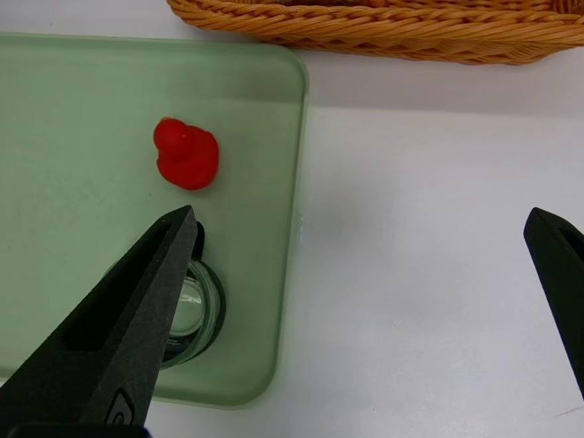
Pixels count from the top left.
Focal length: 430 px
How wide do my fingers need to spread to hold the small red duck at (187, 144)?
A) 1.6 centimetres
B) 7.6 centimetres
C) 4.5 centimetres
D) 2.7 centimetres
C

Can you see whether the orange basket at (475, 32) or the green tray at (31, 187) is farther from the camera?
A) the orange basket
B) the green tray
B

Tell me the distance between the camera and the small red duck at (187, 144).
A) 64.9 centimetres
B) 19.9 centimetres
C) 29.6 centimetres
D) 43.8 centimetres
C

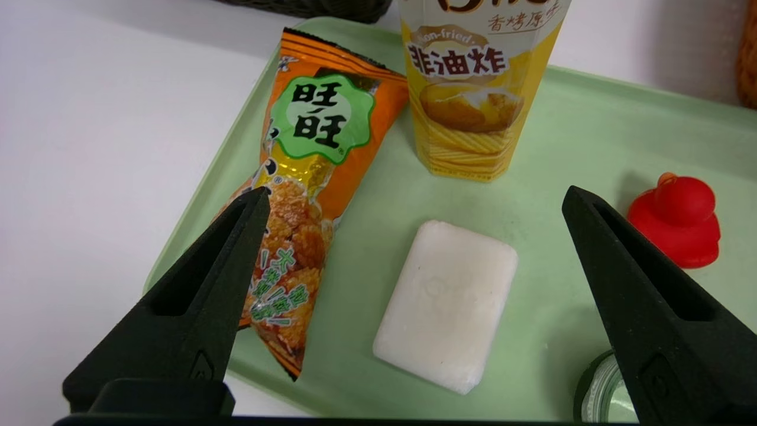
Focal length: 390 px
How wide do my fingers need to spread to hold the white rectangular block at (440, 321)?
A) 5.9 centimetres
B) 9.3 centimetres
A

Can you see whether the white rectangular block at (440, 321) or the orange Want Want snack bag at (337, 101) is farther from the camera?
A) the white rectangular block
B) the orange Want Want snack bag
B

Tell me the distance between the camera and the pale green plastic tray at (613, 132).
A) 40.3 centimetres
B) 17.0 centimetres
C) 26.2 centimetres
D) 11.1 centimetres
C

